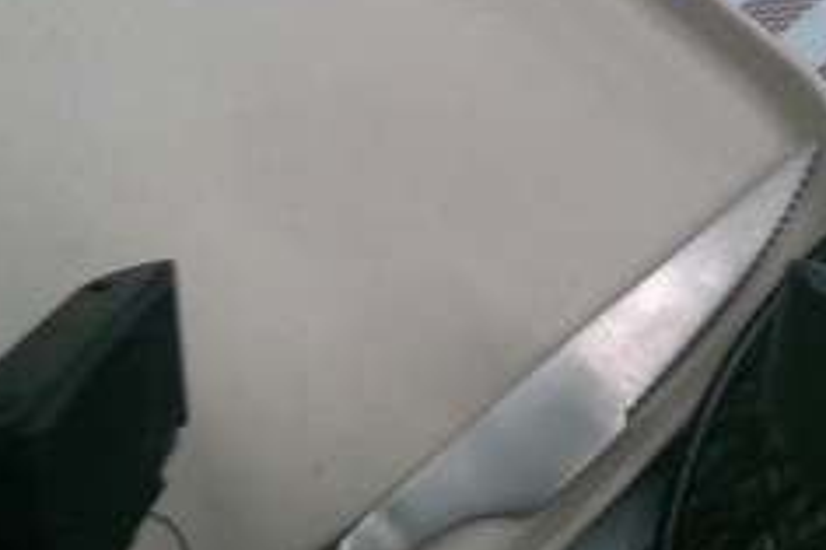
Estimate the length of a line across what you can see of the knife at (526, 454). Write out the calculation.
Real size ≈ 2.1 cm
Edge pixels: (489, 410), (556, 491)
Size in pixels = √((556 − 489)² + (491 − 410)²) = 105 px
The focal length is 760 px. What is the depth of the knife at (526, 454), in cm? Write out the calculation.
Distance from the camera = focal length × real size ÷ size in pixels = 760 × 2.1 ÷ 105 = 15.2 cm
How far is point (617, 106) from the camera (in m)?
0.173
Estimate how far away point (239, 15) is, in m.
0.184
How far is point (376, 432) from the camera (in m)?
0.158
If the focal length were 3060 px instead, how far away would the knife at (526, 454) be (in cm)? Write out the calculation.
Distance from the camera = focal length × real size ÷ size in pixels = 3060 × 2.1 ÷ 105 = 61.2 cm
